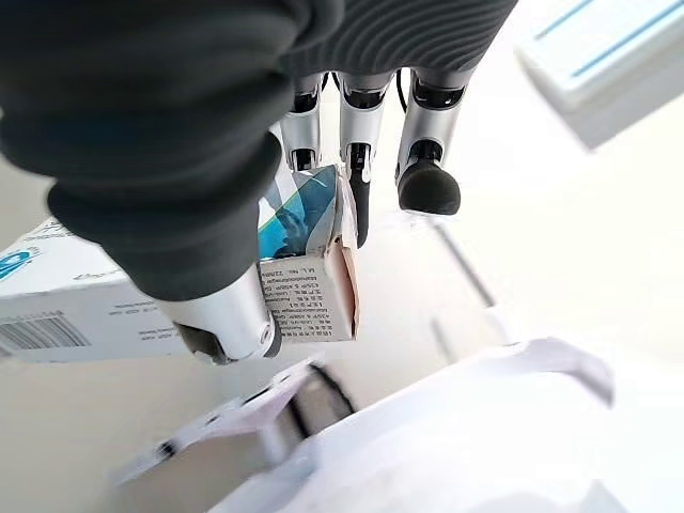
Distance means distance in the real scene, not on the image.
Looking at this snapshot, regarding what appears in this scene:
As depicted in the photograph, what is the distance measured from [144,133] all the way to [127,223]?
0.01 metres

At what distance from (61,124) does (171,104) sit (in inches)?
0.46

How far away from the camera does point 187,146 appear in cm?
3.7

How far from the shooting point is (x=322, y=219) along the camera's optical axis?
3.32 inches

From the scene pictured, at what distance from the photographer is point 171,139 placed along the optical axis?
3.6cm

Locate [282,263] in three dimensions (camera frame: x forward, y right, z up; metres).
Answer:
(0.078, -0.013, -0.001)

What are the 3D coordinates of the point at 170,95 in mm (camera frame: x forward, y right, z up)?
(35, -18, 17)

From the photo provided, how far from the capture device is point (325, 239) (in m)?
0.08

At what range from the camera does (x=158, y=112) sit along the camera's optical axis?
0.117ft

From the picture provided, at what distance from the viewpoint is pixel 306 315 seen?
0.289ft

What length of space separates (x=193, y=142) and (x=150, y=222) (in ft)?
0.04

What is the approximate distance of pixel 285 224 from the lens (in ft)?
0.28

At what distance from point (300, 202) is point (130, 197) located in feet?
0.17

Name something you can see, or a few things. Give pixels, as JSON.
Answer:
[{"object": "medicine box", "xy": [107, 299]}]

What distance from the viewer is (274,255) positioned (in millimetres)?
80
